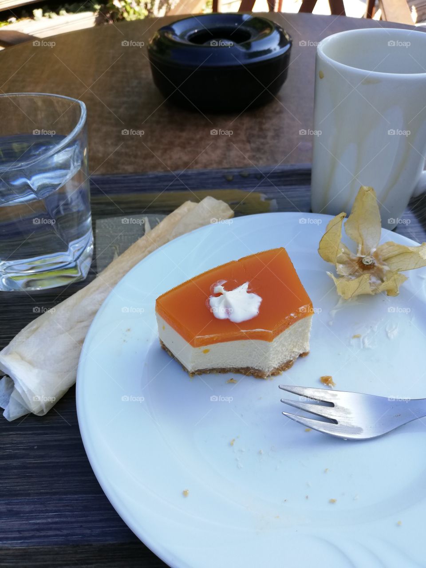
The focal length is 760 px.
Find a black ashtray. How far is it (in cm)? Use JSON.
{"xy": [220, 61], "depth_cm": 56.3}
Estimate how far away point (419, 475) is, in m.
0.349
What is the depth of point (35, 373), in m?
0.390
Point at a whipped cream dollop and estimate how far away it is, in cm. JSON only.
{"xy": [234, 303], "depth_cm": 39.6}
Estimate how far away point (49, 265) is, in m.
0.452
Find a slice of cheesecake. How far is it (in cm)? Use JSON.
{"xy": [238, 317], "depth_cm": 39.5}
